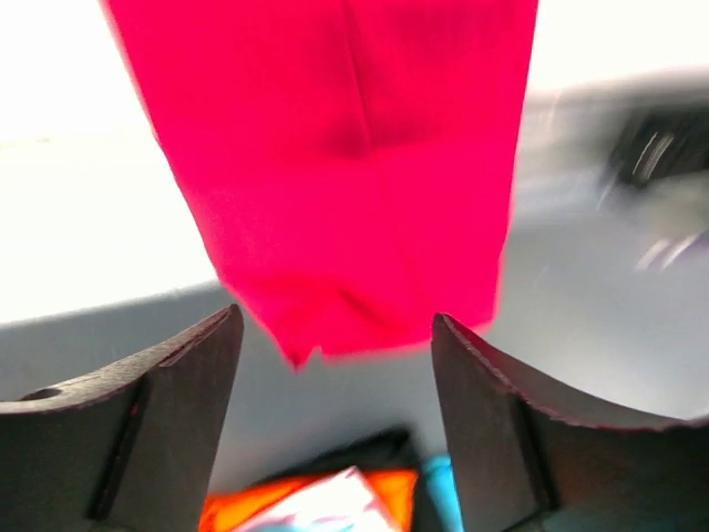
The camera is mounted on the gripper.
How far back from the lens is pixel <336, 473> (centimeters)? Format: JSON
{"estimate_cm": 39.1}
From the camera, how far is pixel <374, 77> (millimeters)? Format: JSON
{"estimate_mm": 218}
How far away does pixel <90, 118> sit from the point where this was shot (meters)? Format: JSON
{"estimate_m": 0.198}
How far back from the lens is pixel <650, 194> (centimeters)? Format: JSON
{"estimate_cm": 33.3}
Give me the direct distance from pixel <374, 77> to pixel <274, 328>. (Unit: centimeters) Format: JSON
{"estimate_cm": 17.0}
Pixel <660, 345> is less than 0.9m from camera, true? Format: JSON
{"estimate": true}
